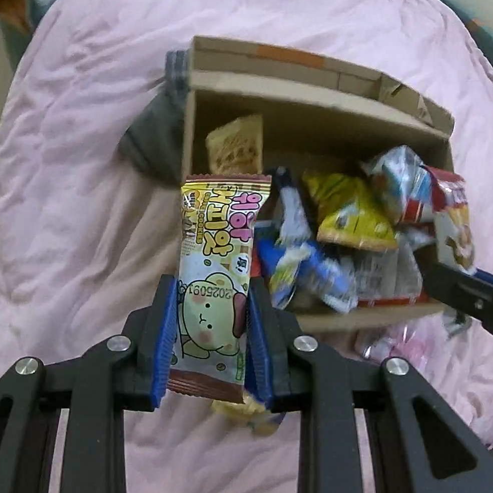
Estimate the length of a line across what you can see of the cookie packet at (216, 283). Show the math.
Physical size ~ 2.6 cm
Opposite edges: (178, 279), (248, 288)
Size in pixels = sqrt((248 - 178)**2 + (288 - 279)**2) = 71 px
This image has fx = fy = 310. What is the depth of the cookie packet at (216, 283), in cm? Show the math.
Distance from the camera = focal length * physical size / size in pixels = 310 * 2.6 / 71 = 11.4 cm
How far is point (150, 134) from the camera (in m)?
0.349
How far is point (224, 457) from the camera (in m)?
0.208
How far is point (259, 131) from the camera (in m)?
0.271
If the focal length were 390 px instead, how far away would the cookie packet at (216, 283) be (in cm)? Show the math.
Distance from the camera = focal length * physical size / size in pixels = 390 * 2.6 / 71 = 14.3 cm
